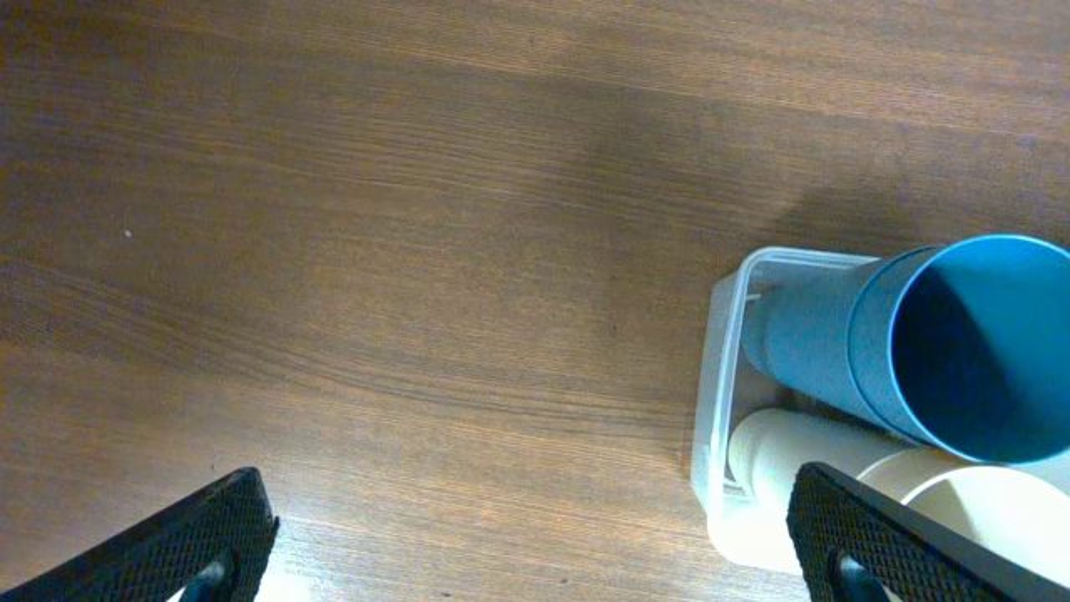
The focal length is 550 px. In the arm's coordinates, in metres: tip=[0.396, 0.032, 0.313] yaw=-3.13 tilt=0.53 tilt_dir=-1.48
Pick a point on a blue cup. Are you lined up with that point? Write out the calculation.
Blue cup: at (920, 336)
Going straight down, the gripper lands at: (553, 378)
Gap right in the picture ≈ 0.204 m
Gap up in the picture ≈ 0.033 m
Picture right, in the arm's axes = (cos(yaw), sin(yaw)) = (cos(-3.13), sin(-3.13)) = (-1.000, -0.012)
Picture up, in the arm's axes = (-sin(yaw), cos(yaw)) = (0.012, -1.000)
Move = gap right × picture right + gap up × picture up = 0.204 × (-1.000, -0.012) + 0.033 × (0.012, -1.000) = (-0.204, -0.035) m
Goal = tip + move = (0.396, 0.032) + (-0.204, -0.035) = (0.192, -0.003) m
Distance to move = √((-0.204)² + (-0.035)²) = 0.207 m
Lined up (within 0.02 m)? 0.207 ≥ 0.02, so no
